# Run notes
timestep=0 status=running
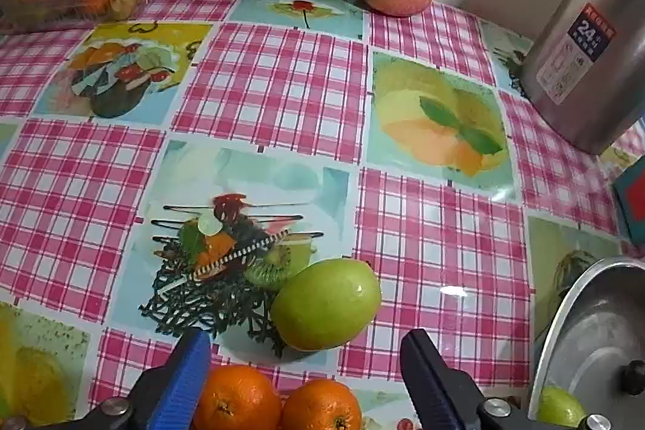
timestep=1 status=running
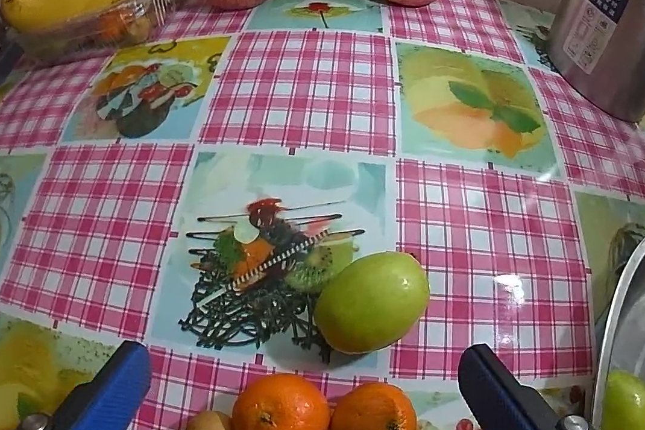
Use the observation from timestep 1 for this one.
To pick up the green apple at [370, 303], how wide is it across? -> About 5.1 cm
